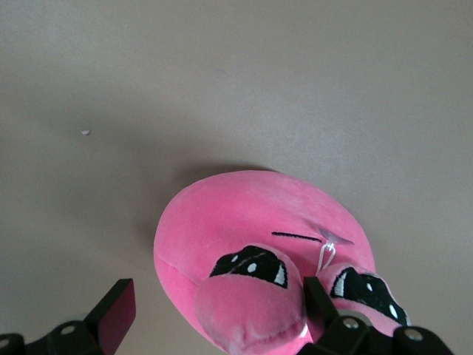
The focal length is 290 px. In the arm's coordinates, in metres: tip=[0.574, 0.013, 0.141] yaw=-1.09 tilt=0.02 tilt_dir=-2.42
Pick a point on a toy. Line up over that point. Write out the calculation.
Toy: at (242, 236)
Where the gripper would land: (219, 282)
Error right in the picture: about 0.014 m
Error up in the picture: about 0.020 m
Picture right, in the arm's axes = (cos(yaw), sin(yaw)) = (cos(-1.09), sin(-1.09)) = (0.462, -0.887)
Picture up, in the arm's axes = (-sin(yaw), cos(yaw)) = (0.887, 0.462)
Move = error right * picture right + error up * picture up = 0.014 * (0.462, -0.887) + 0.020 * (0.887, 0.462) = (0.024, -0.003) m
Goal = tip + move = (0.574, 0.013) + (0.024, -0.003) = (0.598, 0.010) m
Distance to move = sqrt(0.024^2 + (-0.003)^2) = 0.024 m
Lined up before moving (within 0.02 m)? 0.024 >= 0.02, so no
